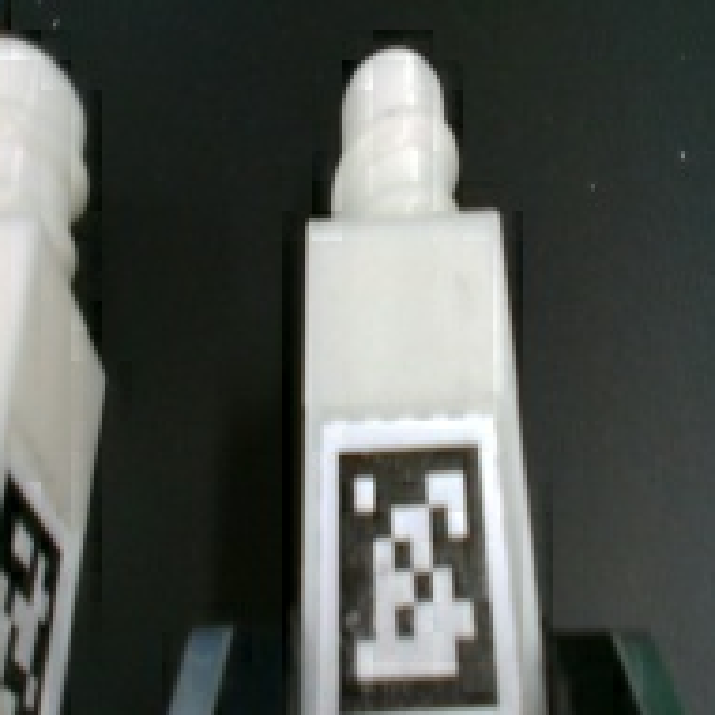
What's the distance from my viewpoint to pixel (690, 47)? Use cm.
About 14.9 cm
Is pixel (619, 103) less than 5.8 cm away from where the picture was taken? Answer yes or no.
No
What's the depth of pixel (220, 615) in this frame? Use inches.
About 4.1 in
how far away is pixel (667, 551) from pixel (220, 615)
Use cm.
About 8.3 cm
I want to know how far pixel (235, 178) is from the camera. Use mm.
About 133 mm
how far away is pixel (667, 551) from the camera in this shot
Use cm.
About 11.1 cm
